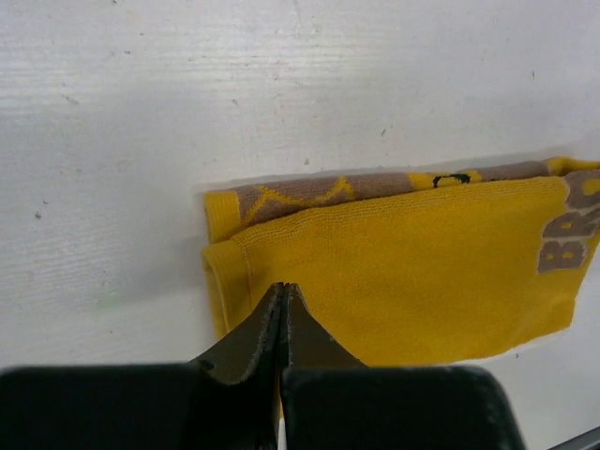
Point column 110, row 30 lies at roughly 0.139 m from the camera.
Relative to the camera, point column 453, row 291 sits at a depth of 0.214 m.
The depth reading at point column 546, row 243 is 0.224 m.
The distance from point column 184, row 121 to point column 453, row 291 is 0.172 m.
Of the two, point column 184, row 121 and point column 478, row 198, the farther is point column 478, row 198.
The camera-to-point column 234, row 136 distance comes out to 0.165 m.
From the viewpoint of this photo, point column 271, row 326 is 0.098 m away.
